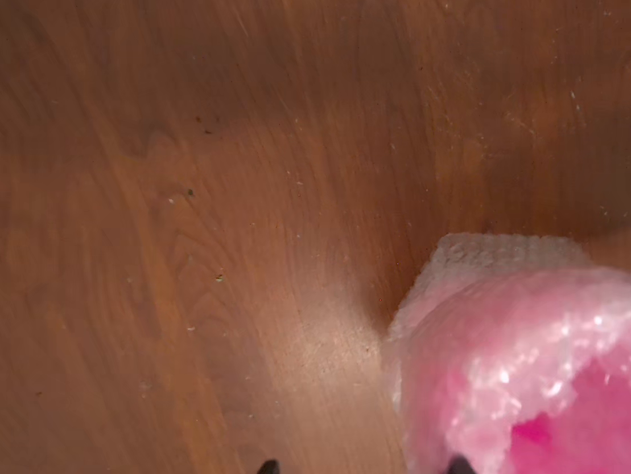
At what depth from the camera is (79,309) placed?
0.811ft

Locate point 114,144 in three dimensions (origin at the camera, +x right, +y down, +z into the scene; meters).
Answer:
(-0.108, -0.047, 0.229)

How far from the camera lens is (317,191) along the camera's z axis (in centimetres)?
23.2

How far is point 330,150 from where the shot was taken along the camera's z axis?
228 mm

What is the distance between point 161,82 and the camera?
0.730ft

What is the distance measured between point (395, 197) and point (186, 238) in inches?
4.97

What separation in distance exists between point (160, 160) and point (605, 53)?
0.888 feet

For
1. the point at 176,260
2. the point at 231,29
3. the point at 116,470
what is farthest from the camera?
the point at 116,470

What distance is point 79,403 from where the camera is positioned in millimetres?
259

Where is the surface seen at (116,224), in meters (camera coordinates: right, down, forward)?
(-0.111, -0.006, 0.237)

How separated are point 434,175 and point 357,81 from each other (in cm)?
6.9

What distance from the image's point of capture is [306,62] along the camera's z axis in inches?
8.63

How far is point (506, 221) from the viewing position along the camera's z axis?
234mm

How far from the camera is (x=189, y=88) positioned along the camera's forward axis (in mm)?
223

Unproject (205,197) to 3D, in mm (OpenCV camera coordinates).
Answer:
(-62, -21, 234)

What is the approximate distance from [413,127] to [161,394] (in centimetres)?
22.2

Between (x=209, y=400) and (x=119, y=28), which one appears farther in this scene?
(x=209, y=400)

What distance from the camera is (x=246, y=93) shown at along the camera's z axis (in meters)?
0.223

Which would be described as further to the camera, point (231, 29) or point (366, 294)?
point (366, 294)

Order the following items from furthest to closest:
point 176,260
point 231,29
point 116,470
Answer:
point 116,470 > point 176,260 > point 231,29

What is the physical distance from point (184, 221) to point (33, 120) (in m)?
0.088

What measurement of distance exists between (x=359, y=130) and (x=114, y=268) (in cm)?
16.2
